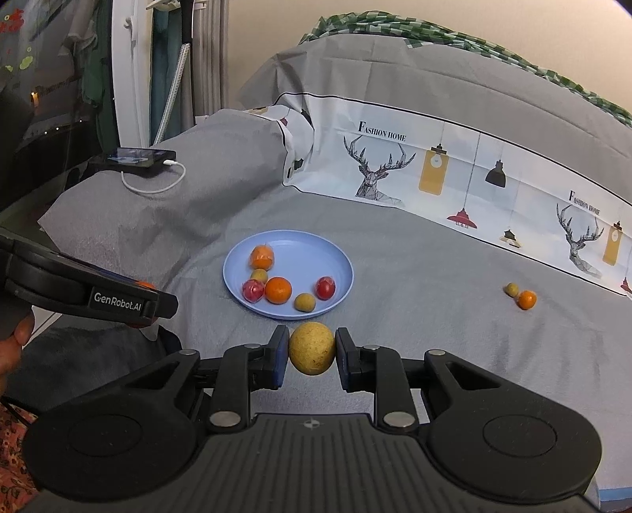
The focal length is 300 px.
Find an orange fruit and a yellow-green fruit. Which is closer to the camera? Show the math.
Orange fruit: pixel (277, 287), depth ~ 40.7 cm
Yellow-green fruit: pixel (312, 344), depth ~ 12.4 cm
Comparison: 12.4 < 40.7
Closer: yellow-green fruit
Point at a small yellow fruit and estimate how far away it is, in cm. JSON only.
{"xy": [512, 291], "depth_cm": 46.2}
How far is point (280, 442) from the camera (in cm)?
5.1
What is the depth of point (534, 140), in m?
0.552
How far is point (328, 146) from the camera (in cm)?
75.1
